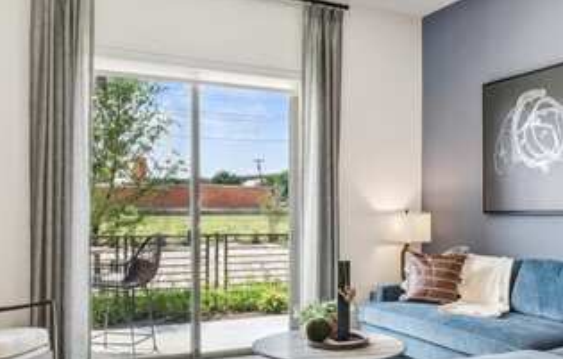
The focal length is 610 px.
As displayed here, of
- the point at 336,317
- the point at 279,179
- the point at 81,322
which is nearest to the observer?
the point at 336,317

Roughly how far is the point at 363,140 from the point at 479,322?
7.00ft

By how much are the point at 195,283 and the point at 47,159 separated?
4.74 feet

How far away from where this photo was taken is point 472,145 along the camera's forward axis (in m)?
5.05

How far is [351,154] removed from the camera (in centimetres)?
533

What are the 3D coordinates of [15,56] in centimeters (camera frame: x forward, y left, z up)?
(426, 177, 81)

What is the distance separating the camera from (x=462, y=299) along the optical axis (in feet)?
14.3

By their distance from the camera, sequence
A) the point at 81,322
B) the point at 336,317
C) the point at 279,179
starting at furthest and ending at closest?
the point at 279,179 → the point at 81,322 → the point at 336,317

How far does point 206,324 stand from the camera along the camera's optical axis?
4891 mm

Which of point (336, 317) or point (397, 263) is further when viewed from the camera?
point (397, 263)

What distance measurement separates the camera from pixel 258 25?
5.01 m

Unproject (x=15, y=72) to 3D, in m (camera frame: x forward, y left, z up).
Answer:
(4.25, 1.77, 0.70)

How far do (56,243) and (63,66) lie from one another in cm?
119

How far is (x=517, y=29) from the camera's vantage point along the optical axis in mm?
4642

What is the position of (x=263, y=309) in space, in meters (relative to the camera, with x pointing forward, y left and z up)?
(5.13, 0.15, -1.12)

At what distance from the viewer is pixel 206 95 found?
4.97 metres

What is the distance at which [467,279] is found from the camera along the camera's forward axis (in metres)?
4.41

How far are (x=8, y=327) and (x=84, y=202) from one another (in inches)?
37.8

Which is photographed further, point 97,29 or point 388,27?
point 388,27

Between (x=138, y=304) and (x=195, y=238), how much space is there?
26.2 inches

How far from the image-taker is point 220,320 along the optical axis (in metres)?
4.96

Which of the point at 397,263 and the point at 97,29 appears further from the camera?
the point at 397,263

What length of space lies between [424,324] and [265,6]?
2.81m
